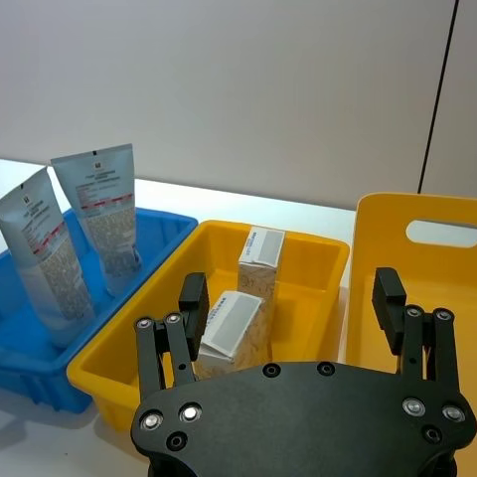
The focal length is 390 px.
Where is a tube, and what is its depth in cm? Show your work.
Position in the image: (28, 216)
Endpoints: (18, 272), (73, 249)
Apparent span = √((73 − 18)² + (272 − 249)²) = 60 px
True span ≈ 5.2 cm
Distance = focal length × true span ÷ apparent span = 390 × 5.2 ÷ 60 = 33.8 cm
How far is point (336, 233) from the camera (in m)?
0.576
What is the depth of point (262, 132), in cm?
62.0
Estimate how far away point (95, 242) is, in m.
0.406
